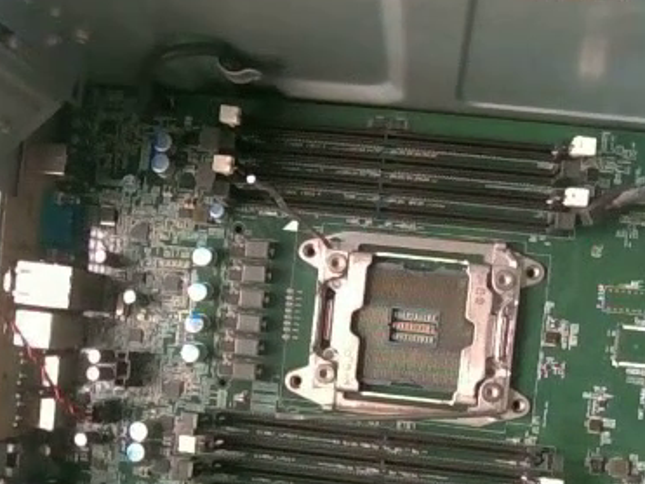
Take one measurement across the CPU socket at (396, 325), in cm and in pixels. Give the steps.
Actual size: about 8.3 cm
Edges: (314, 320), (513, 334)
Size in the image = sqrt((513 - 314)^2 + (334 - 320)^2) = 199 px
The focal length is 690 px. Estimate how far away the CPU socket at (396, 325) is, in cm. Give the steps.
Distance = focal length * actual size / size in the image = 690 * 8.3 / 199 = 28.8 cm
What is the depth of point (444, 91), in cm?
27.2
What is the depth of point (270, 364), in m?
0.295
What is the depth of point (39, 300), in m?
0.274
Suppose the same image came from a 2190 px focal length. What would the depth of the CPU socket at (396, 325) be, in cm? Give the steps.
Distance = focal length * actual size / size in the image = 2190 * 8.3 / 199 = 91.3 cm
